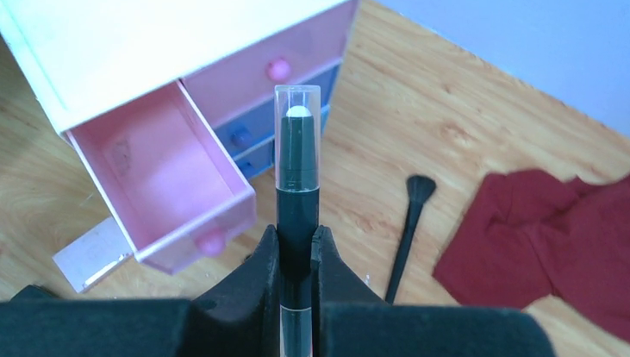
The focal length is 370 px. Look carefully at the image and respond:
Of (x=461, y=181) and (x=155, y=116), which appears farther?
(x=461, y=181)

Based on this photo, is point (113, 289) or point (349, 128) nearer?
point (113, 289)

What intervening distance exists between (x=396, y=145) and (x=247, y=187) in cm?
33.7

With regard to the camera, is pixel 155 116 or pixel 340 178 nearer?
pixel 155 116

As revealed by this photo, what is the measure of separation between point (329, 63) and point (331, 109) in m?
0.18

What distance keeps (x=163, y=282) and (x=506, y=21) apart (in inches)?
22.37

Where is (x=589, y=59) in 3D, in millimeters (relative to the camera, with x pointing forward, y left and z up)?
(506, -379, 163)

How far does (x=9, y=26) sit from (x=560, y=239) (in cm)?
57.3

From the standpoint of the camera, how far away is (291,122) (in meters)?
0.14

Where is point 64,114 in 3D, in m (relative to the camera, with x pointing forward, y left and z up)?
(0.218, 0.147, 0.038)

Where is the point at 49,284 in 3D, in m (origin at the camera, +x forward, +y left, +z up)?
(0.399, 0.289, -0.116)

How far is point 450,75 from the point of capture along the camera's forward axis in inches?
22.42

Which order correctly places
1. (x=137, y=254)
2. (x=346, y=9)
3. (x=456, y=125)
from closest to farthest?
1. (x=137, y=254)
2. (x=346, y=9)
3. (x=456, y=125)

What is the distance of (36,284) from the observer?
398 mm

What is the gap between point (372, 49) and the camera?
570 mm

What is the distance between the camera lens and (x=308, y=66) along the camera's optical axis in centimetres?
32.7

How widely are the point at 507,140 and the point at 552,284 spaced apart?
207 mm

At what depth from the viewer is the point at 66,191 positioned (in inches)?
17.24

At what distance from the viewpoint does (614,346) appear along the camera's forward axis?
0.45m

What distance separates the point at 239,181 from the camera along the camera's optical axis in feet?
0.75

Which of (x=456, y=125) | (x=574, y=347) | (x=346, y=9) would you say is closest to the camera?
(x=346, y=9)

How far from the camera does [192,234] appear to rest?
8.45 inches

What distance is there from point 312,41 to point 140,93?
13.7cm
